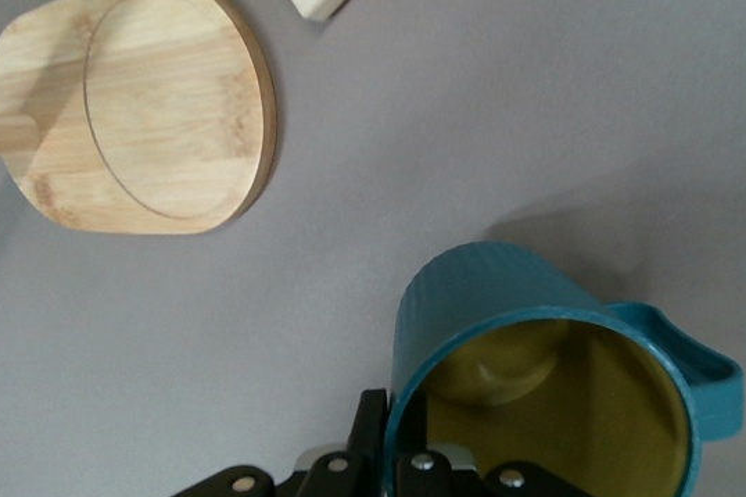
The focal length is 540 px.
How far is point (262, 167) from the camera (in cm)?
29.0
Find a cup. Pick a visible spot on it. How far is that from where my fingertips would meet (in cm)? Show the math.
Where the fingertips would meet: at (393, 419), depth: about 16.4 cm
Cup: at (590, 413), depth: about 19.4 cm
Forward = object depth - fingertip depth = 19.4 - 16.4 = 3.0 cm
Right of the fingertips: about 6.9 cm
Down from the fingertips: about 0.9 cm
Straight-line distance = sqrt(forward^2 + right^2 + down^2) = sqrt(3.0^2 + 6.9^2 + 0.9^2) = 7.6 cm
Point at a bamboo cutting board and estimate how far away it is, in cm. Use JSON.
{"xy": [131, 124], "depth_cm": 31.0}
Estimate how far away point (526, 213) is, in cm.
25.4
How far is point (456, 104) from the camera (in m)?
0.254
